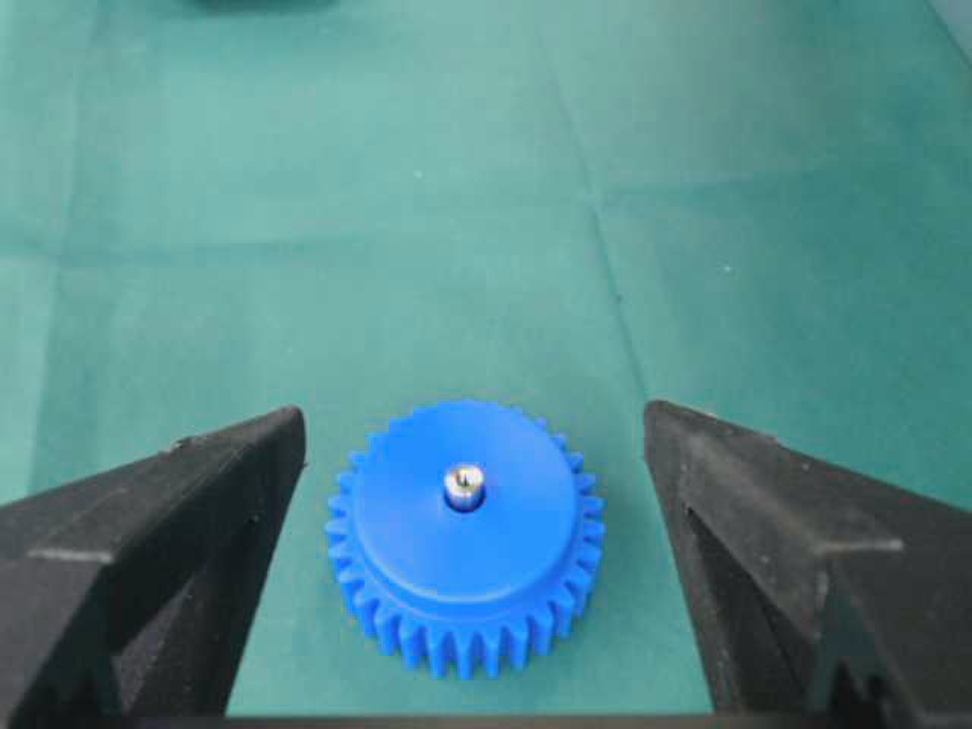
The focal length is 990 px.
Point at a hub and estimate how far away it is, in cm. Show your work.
Location: (463, 486)
Edge pixels: (464, 463), (464, 512)
Span in the image = 512 - 463 = 49 px
True span ~ 1.5 cm
Depth = focal length * true span / span in the image = 990 * 1.5 / 49 = 30.3 cm
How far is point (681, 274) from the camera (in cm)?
40.1
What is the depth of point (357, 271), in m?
0.405
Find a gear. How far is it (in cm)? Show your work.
Location: (463, 539)
Edge pixels: (327, 524), (601, 554)
Span in the image = sqrt((601 - 327)**2 + (554 - 524)**2) = 276 px
True span ~ 8.3 cm
Depth = focal length * true span / span in the image = 990 * 8.3 / 276 = 29.8 cm
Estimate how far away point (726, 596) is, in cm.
13.0
